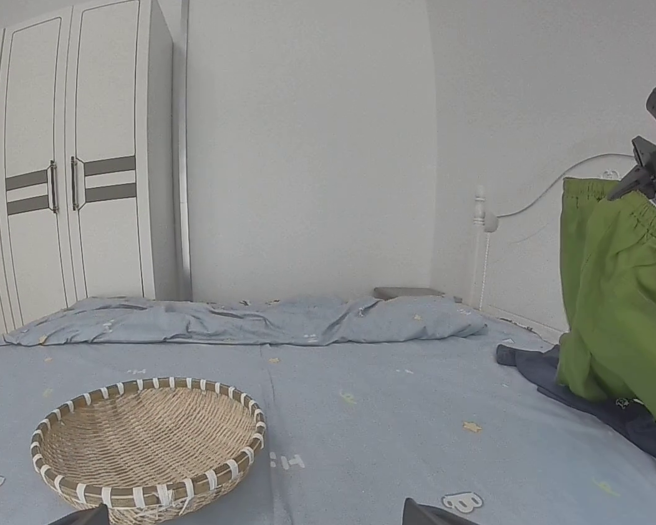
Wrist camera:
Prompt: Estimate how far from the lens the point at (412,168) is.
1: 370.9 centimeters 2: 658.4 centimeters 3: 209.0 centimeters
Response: 3

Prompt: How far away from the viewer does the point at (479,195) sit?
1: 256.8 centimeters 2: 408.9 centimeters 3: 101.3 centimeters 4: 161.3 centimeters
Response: 4

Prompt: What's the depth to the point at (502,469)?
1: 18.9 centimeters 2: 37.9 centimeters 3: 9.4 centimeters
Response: 2

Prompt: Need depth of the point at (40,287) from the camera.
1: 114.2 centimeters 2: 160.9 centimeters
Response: 1

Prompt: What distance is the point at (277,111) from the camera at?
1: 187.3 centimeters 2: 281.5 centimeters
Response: 1

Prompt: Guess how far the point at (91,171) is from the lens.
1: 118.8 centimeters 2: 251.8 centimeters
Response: 1

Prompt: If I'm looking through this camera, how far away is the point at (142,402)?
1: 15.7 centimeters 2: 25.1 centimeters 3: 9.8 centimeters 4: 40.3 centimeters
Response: 4

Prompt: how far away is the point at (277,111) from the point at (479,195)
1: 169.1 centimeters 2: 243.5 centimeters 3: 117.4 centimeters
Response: 3

